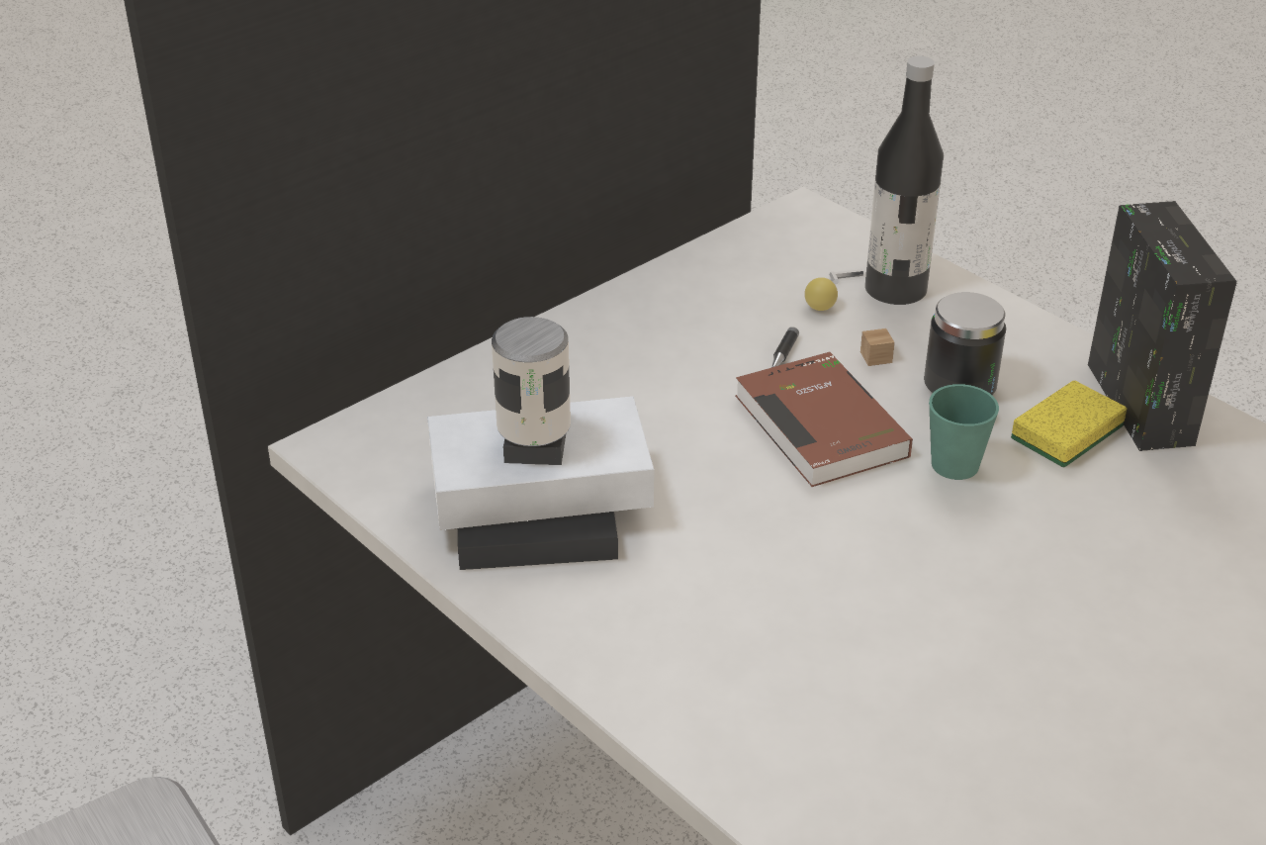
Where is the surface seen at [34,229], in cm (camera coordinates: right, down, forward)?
(-127.0, -41.0, 365.0)

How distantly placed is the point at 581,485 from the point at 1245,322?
6.890 ft

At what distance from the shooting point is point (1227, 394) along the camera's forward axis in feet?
10.443

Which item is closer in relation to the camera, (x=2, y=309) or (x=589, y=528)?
(x=589, y=528)

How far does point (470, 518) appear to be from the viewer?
170.7 cm

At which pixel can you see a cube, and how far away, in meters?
(877, 346), 1.967 meters

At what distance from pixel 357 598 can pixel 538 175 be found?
1.964ft

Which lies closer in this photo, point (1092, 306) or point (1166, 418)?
point (1166, 418)

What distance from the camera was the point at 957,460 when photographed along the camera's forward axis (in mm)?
1798

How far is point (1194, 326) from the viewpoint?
1761mm

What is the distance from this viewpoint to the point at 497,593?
1681mm

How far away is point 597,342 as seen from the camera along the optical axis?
2019 millimetres

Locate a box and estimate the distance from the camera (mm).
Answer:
(1160, 324), 1773 mm

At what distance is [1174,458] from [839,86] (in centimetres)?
248.1

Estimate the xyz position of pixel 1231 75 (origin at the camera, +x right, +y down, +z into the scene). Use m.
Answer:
(1.468, -0.850, 4.221)

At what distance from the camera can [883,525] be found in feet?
5.774

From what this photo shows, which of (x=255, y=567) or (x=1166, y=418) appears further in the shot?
(x=255, y=567)

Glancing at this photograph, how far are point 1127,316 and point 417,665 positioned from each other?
1088mm

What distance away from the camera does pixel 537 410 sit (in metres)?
1.667
